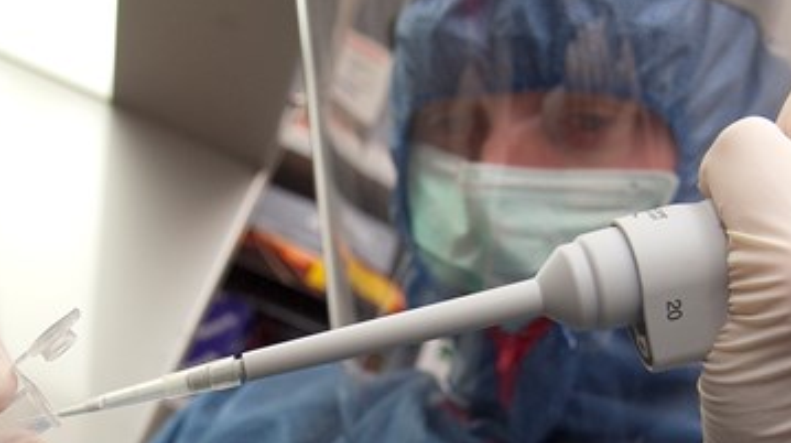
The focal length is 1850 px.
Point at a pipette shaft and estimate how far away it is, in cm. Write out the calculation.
Location: (567, 287)
Edge pixels: (58, 413), (719, 267)
Size in the image = sqrt((719 - 58)^2 + (413 - 267)^2) = 677 px
Real size ≈ 13.5 cm
Distance from the camera = focal length * real size / size in the image = 1850 * 13.5 / 677 = 36.9 cm
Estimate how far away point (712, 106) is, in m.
0.511
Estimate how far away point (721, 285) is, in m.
0.376
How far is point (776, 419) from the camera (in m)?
0.381
